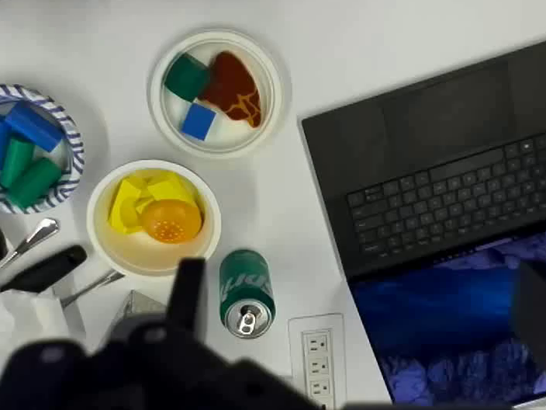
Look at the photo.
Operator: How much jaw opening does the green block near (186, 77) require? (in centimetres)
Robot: 4.5
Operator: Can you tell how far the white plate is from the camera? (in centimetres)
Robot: 69.8
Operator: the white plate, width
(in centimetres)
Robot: 15.6
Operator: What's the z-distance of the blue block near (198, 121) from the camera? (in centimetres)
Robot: 66.9
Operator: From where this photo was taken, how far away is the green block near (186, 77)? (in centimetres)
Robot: 64.2
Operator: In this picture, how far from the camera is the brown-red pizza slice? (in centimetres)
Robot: 66.6
